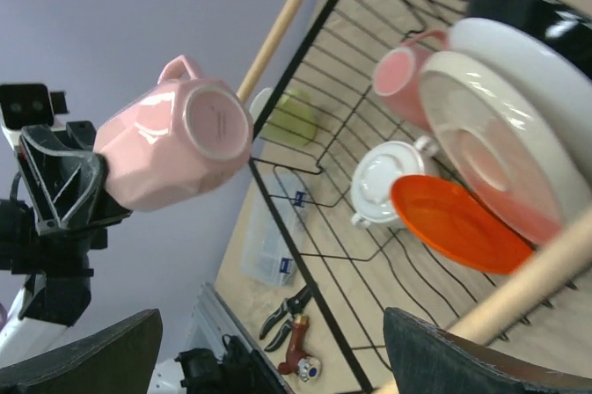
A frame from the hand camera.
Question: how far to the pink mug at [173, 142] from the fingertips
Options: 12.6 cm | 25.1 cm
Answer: 12.6 cm

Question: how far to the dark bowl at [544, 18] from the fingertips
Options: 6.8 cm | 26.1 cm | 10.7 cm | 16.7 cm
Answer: 26.1 cm

